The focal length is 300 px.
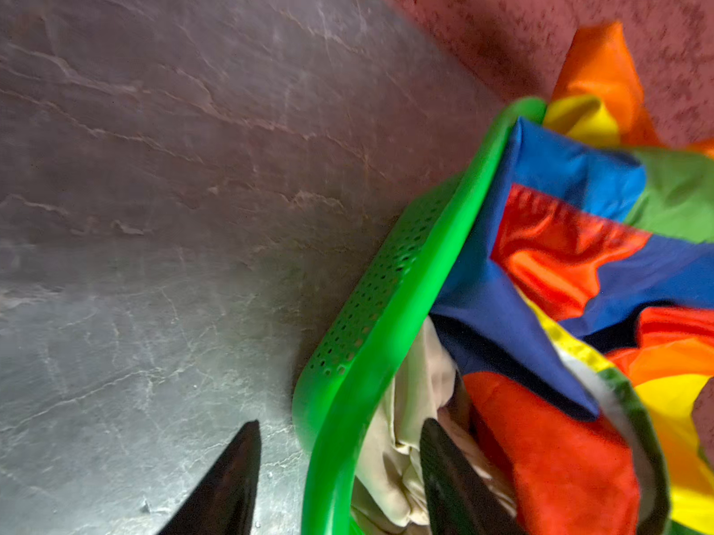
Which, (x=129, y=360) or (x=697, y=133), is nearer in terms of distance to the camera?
(x=129, y=360)

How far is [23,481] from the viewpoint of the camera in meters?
0.114

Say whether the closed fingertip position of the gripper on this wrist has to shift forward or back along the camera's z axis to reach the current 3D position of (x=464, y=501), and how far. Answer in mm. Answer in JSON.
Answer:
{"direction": "back", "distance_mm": 29}

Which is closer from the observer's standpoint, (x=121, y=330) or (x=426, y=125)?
(x=121, y=330)

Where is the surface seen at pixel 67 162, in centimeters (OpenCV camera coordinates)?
(-12.7, -4.3, 12.4)

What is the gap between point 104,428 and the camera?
130 millimetres

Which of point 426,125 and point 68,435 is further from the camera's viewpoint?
point 426,125

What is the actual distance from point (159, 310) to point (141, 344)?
1.6 centimetres

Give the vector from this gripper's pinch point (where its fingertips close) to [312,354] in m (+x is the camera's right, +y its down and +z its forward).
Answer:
(-0.022, 0.001, 0.093)

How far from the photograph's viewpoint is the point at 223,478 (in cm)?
6.9

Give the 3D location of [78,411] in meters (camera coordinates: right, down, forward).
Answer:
(-0.122, 0.059, 0.125)

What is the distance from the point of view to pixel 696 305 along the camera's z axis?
7.16 inches

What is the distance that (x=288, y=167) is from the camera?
0.186 m

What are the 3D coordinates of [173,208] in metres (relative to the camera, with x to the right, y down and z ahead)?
(-0.094, -0.028, 0.148)

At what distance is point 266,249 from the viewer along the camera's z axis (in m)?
0.177

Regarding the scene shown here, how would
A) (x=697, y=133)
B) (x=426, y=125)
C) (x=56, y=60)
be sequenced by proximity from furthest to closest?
(x=697, y=133)
(x=426, y=125)
(x=56, y=60)

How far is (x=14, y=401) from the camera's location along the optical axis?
0.371ft

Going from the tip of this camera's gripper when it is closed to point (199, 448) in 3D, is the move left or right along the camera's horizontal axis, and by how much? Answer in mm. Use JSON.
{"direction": "left", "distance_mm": 77}

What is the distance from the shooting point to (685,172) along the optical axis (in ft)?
0.417

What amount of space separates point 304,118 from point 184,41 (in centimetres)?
7.3

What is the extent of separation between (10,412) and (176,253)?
85 millimetres

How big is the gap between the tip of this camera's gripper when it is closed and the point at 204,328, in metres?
0.100

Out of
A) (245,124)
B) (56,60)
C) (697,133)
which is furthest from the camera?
(697,133)

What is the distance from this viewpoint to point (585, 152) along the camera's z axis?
13.2cm

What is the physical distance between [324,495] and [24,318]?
0.136 meters

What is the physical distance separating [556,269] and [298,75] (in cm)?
18.1

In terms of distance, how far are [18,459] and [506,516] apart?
17.6 cm
